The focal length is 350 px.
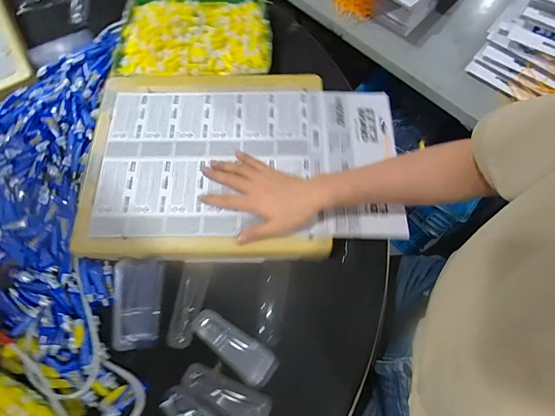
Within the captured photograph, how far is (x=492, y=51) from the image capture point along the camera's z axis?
55.7 centimetres

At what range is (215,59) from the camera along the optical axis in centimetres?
59.8

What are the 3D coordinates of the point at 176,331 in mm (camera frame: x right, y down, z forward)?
(-130, 159, 443)

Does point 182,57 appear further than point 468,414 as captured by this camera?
Yes

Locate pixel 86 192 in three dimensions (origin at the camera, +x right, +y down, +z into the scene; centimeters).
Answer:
(-26.7, -2.1, 48.3)

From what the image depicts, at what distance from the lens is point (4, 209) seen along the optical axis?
1.585 feet

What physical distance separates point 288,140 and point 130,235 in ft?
0.84

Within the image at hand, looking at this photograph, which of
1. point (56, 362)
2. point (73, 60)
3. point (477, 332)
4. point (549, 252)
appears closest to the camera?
point (549, 252)

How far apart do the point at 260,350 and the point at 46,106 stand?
498mm

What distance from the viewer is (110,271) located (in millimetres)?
466

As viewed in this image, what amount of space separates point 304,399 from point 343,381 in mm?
54

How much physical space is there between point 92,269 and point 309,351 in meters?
0.30

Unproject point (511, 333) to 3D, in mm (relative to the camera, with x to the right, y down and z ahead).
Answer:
(153, 82, 226)

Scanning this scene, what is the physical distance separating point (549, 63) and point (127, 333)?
707 mm

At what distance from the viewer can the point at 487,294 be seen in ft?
0.87

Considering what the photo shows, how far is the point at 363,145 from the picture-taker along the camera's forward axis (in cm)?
51.3

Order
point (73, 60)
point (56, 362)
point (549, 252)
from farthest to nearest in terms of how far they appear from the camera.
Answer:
point (73, 60) > point (56, 362) > point (549, 252)

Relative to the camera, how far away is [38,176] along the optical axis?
0.51 metres

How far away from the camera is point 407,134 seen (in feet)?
2.92

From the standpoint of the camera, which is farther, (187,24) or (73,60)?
(187,24)

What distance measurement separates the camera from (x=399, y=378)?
421mm

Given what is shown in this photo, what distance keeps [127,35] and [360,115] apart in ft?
1.42

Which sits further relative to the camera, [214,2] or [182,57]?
[214,2]
